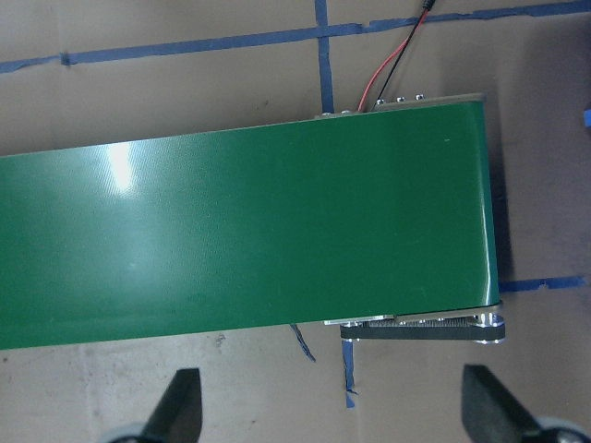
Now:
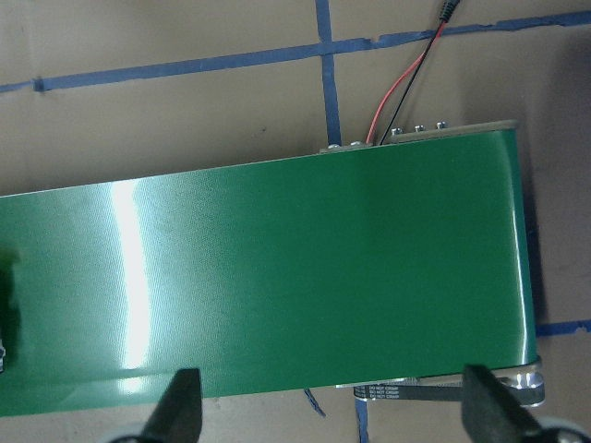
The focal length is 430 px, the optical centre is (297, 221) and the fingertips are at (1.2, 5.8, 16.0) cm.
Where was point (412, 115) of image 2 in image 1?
[398, 90]
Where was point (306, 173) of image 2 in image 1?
[302, 134]
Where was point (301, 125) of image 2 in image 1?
[299, 99]
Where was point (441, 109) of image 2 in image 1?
[424, 85]
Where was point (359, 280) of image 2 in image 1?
[346, 229]
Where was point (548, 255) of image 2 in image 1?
[515, 219]
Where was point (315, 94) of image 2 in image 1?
[312, 72]
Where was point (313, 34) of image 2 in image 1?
[311, 19]
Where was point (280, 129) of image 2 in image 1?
[280, 103]
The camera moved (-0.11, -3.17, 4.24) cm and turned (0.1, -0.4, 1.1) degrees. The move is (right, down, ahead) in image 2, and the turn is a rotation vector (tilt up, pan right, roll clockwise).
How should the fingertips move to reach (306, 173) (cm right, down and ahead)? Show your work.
Same point in image 1: (302, 134)
Lens distortion: small
Corrected for the turn = (302, 134) rotated by (-0.1, 0.4, -1.1) degrees = (303, 135)
Shift in y = 135 − 173 = -38 px
Pixels from centre = 135 − 221 = -86 px
Depth = (focal length × move down − pixels from centre × move ahead) ÷ shift = (430 × (-3.17) − (-86) × 4.24) ÷ (-38) = (-1363.1 − (-364.64)) ÷ (-38) = -998.46 ÷ (-38) = 26.3 cm
Right of the camera = (x − centre x) × depth ÷ focal length = (306 − 297) × 26.3 ÷ 430 = 0.6 cm
Down from the camera = (y − centre y) × depth ÷ focal length = (173 − 221) × 26.3 ÷ 430 = -2.9 cm
From the fingertips = (right, down, depth) − fingertips = (0.6, -2.9, 26.3) − (1.2, 5.8, 16.0) = (-0.6, -8.7, 10.3) cm
Is that point where the fingertips would close? no
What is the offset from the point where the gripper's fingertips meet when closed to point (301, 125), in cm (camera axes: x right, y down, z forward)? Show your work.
Same point in image 1: (299, 99)
Lens distortion: small
Corrected for the turn = (299, 99) rotated by (-0.1, 0.4, -1.1) degrees = (300, 100)
Shift in y = 100 − 125 = -25 px
Pixels from centre = 100 − 221 = -121 px
Depth = (focal length × move down − pixels from centre × move ahead) ÷ shift = (430 × (-3.17) − (-121) × 4.24) ÷ (-25) = (-1363.1 − (-513.04)) ÷ (-25) = -850.06 ÷ (-25) = 34.0 cm
Right of the camera = (x − centre x) × depth ÷ focal length = (301 − 297) × 34.0 ÷ 430 = 0.3 cm
Down from the camera = (y − centre y) × depth ÷ focal length = (125 − 221) × 34.0 ÷ 430 = -7.6 cm
From the fingertips = (right, down, depth) − fingertips = (0.3, -7.6, 34.0) − (1.2, 5.8, 16.0) = (-0.9, -13.4, 18.0) cm
Is that point where the fingertips would close? no
